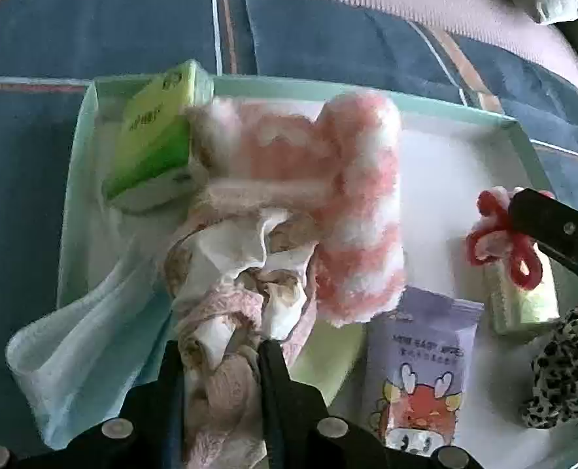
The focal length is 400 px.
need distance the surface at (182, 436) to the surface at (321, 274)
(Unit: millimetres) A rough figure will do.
approximately 69mm
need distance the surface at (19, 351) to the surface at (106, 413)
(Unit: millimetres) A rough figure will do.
approximately 31mm
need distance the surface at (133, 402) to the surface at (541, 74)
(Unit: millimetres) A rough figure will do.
approximately 509mm
